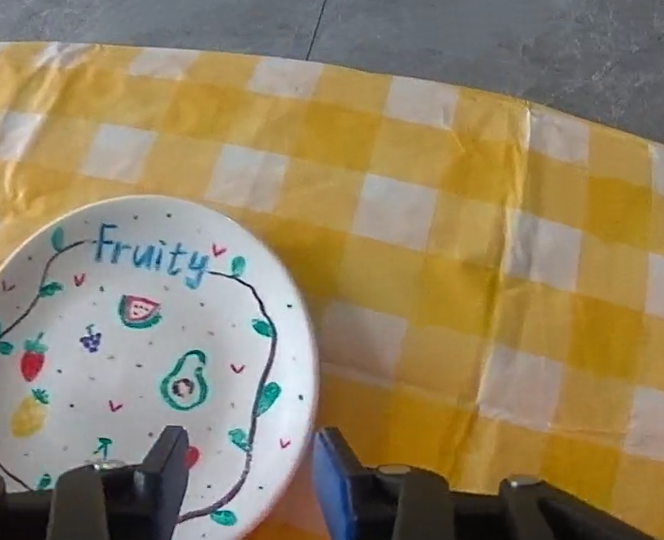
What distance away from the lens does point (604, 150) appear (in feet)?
0.778

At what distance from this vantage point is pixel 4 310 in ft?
0.699

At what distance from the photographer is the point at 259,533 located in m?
0.192

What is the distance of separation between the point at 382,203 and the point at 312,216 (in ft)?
0.092

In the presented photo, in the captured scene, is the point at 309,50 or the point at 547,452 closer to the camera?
the point at 547,452

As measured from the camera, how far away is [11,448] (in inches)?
7.77

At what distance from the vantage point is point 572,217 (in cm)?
22.6

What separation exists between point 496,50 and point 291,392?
26.94 inches

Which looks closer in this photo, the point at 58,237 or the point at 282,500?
the point at 282,500

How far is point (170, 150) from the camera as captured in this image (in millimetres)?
245

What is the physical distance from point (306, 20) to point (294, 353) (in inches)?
27.02

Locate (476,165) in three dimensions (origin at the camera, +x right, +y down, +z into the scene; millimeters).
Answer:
(59, -43, 235)

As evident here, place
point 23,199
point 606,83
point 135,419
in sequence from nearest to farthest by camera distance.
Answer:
point 135,419
point 23,199
point 606,83

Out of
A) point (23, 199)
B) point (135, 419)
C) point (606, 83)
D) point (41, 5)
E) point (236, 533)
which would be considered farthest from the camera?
point (41, 5)

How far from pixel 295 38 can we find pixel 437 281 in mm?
640

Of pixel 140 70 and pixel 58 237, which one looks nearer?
pixel 58 237

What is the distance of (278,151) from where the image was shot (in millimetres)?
241

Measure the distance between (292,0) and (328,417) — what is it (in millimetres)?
738

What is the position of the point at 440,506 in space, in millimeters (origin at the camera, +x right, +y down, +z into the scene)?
(17, 34, 82)

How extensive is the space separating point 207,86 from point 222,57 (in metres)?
0.019

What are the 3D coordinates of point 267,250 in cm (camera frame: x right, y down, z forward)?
(-2.4, -0.7, 21.6)

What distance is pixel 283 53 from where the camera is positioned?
0.757 m

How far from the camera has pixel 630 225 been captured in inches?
8.81
